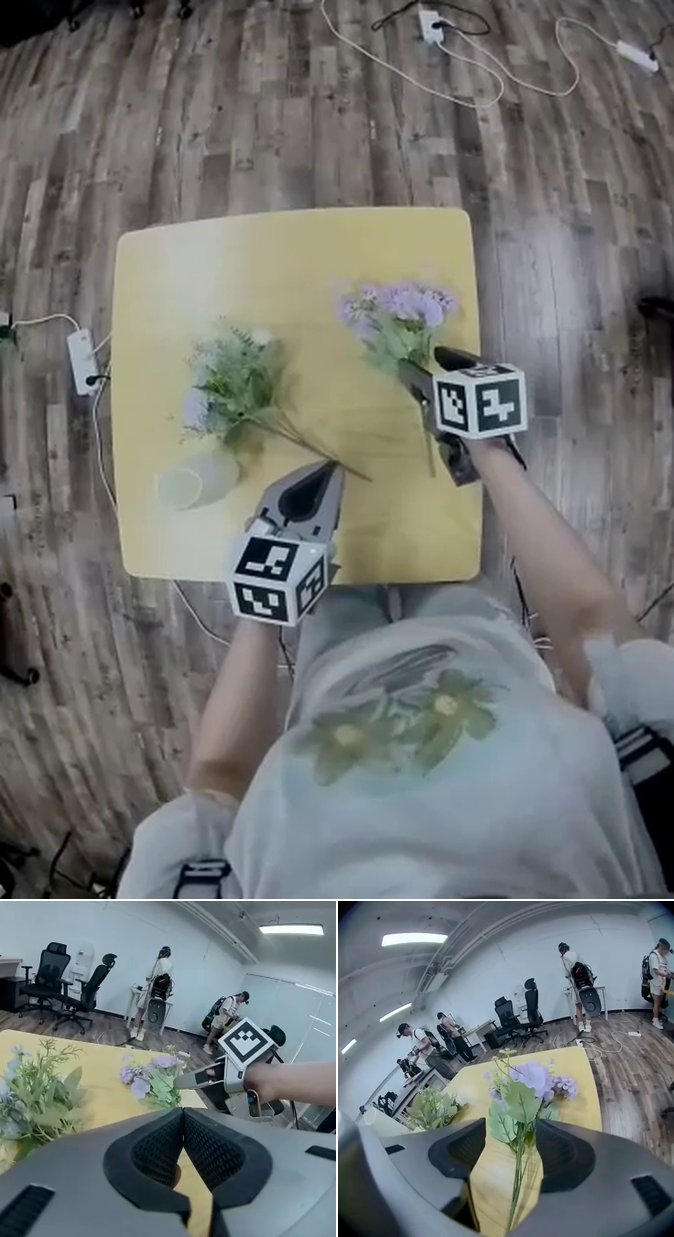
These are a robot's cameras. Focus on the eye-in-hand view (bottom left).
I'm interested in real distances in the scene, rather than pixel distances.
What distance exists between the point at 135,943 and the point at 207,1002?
2.517 metres

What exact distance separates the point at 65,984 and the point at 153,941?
2.197 metres

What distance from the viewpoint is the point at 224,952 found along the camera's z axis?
9.540ft

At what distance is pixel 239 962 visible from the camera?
323.8 centimetres

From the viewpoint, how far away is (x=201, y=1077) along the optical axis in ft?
0.808

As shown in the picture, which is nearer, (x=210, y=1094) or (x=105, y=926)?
(x=210, y=1094)

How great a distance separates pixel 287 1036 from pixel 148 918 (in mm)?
4253

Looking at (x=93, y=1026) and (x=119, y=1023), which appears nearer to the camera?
(x=93, y=1026)

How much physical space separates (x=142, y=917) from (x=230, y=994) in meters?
3.369

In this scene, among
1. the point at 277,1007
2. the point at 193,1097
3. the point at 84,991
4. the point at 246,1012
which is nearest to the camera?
the point at 193,1097

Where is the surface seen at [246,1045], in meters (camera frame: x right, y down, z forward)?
(0.120, -0.033, 0.191)

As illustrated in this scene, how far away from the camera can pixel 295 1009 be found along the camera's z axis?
2351 mm

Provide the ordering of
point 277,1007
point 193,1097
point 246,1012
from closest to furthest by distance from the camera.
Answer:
point 193,1097 < point 277,1007 < point 246,1012

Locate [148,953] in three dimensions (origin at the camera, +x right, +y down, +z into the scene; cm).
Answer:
(-50.8, -251.2, 242.0)

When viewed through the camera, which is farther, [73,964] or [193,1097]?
[73,964]

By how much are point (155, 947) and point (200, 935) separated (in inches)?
52.31

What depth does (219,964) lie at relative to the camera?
308.5 cm

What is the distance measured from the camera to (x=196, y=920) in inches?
86.23

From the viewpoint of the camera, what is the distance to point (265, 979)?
2.862m

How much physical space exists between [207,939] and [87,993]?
3.319 m

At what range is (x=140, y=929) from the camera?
2.044 meters

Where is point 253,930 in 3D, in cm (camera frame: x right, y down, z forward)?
(222.3, -351.6, 209.2)

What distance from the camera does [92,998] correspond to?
174.8 centimetres
